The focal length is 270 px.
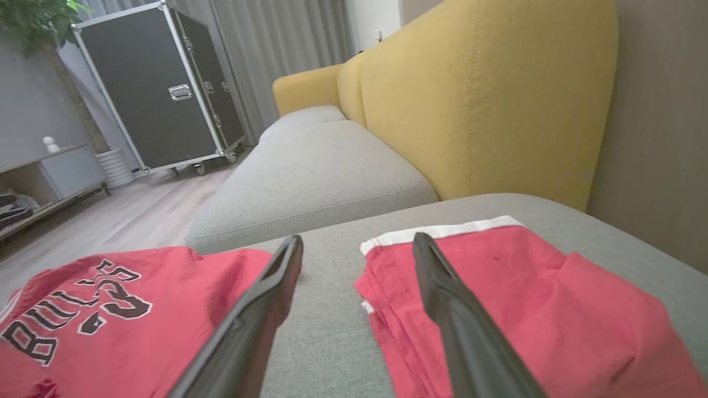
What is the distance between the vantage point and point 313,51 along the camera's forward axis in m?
3.087

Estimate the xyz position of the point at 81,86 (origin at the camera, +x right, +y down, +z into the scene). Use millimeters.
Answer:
(-2774, -1379, 2626)

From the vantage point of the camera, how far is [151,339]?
8.79 inches

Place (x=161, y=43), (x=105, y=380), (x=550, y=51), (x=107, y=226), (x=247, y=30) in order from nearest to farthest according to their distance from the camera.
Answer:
(x=105, y=380) < (x=550, y=51) < (x=107, y=226) < (x=161, y=43) < (x=247, y=30)

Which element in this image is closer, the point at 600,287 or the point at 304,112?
the point at 600,287

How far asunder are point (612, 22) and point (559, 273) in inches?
19.98

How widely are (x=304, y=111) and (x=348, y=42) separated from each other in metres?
1.466

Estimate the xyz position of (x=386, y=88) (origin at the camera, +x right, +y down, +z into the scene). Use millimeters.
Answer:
(109, -448, 912)

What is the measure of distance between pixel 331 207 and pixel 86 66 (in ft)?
12.670

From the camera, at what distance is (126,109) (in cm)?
212.3

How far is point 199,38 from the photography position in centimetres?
241.0

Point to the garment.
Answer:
[110,298]

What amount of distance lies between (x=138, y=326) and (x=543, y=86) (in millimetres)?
642

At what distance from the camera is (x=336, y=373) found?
0.186 meters

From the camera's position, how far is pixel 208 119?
225.3cm

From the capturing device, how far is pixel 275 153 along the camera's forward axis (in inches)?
37.64

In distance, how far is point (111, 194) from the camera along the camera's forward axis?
2472 millimetres

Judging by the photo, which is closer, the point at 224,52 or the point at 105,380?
the point at 105,380
